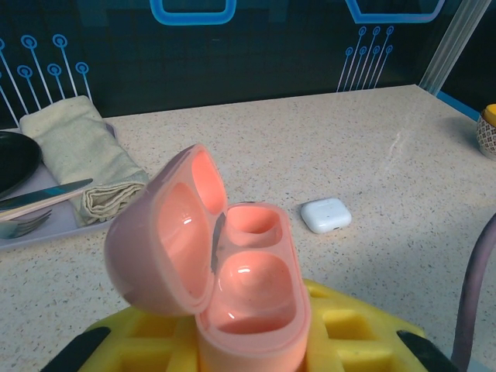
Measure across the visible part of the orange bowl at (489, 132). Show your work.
Actual size ≈ 8.6 cm
Edges: (486, 107), (486, 156)
Size in the image = 156 − 107 = 49 px
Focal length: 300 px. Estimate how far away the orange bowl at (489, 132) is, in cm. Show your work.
Distance from the camera = focal length × actual size / size in the image = 300 × 8.6 / 49 = 52.7 cm
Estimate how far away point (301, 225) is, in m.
0.379
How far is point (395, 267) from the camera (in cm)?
34.7
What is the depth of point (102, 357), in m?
0.057
